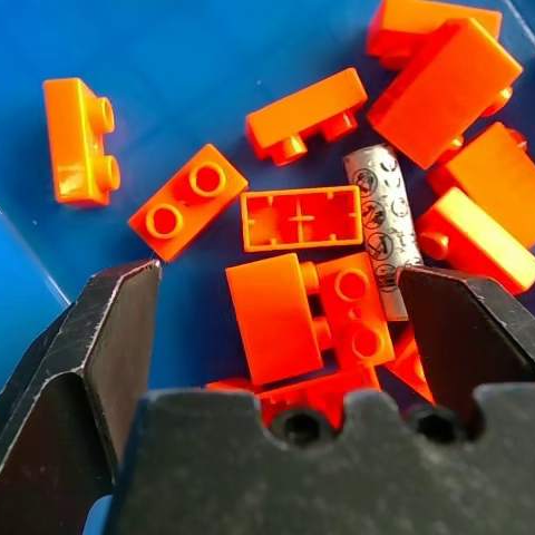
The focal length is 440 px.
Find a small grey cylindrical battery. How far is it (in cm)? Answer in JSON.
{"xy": [371, 166], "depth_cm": 11.7}
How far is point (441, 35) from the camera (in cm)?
10.7
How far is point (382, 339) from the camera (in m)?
0.118
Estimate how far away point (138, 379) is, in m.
0.087
